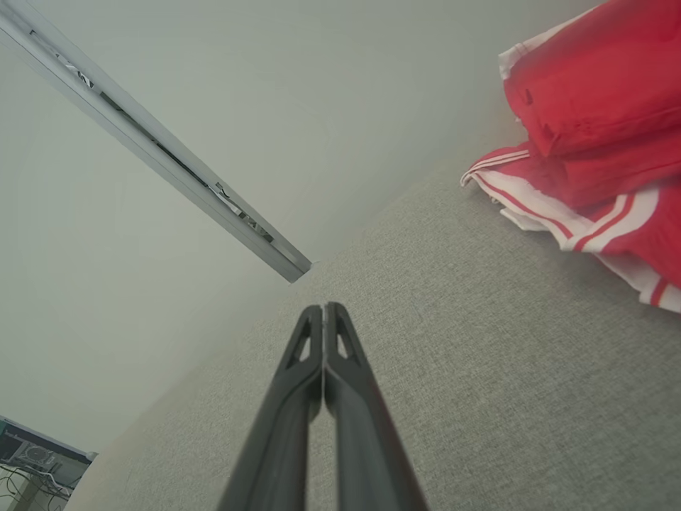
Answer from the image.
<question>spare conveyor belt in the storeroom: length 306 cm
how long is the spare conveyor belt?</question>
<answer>The spare conveyor belt is 306 cm long.</answer>
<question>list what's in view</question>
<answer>gripper jaws, folded fabric, grey textured surface, metal rail, pale wall, cables</answer>
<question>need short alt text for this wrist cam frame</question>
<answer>Gripper over a grey fabric surface</answer>
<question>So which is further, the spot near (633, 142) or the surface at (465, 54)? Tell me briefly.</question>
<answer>I'd go with the surface at (465, 54).</answer>
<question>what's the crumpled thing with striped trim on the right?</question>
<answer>red and white cloth</answer>
